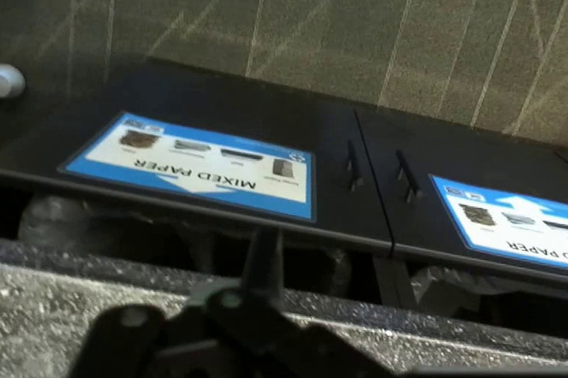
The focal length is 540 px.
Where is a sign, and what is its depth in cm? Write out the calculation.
Pixel: (154, 155)
Edges: (94, 142), (313, 185)
Apparent size = √((313 − 94)² + (185 − 142)²) = 223 px
Real size ≈ 28.1 cm
Depth = focal length × real size ÷ apparent size = 540 × 28.1 ÷ 223 = 68.0 cm
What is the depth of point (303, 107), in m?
1.075
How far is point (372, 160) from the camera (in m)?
0.874
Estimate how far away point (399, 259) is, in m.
0.625
